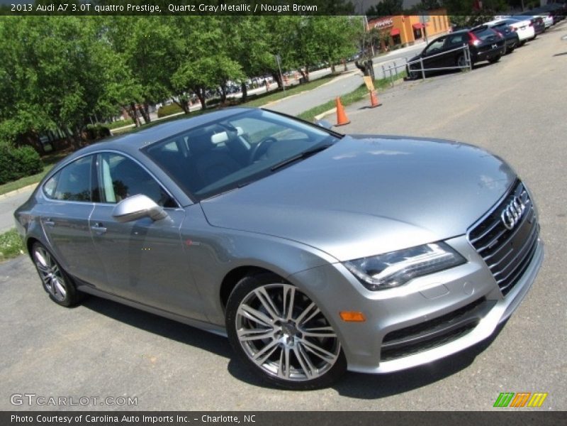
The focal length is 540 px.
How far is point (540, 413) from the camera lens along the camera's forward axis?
2.57m

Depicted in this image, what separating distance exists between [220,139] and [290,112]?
58.0 feet

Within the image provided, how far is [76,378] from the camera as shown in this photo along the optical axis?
154 inches

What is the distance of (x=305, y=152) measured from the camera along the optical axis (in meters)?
4.06

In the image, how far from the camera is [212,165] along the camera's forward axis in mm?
3861

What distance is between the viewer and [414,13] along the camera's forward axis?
7938 centimetres

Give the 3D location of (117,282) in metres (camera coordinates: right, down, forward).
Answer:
(-1.30, 0.55, 4.19)

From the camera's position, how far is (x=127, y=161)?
401cm

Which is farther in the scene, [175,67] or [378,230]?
[175,67]

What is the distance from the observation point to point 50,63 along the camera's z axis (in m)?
26.2

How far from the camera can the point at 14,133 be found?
25.9 m

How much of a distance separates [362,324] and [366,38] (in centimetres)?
2710

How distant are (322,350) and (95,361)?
2.06m

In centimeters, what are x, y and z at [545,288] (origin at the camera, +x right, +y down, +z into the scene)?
(178, 51, 364)

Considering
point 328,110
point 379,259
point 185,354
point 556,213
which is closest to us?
point 379,259

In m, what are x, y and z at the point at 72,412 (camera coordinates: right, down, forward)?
(-1.38, 1.30, 3.50)

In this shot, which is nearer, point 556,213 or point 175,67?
point 556,213

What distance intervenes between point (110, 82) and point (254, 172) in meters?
27.9

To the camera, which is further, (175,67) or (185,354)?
(175,67)

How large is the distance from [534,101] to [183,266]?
9.20m

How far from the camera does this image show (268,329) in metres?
3.15

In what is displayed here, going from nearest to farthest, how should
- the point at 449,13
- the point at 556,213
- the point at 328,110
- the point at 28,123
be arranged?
the point at 556,213
the point at 328,110
the point at 28,123
the point at 449,13

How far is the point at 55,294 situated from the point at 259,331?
312 centimetres
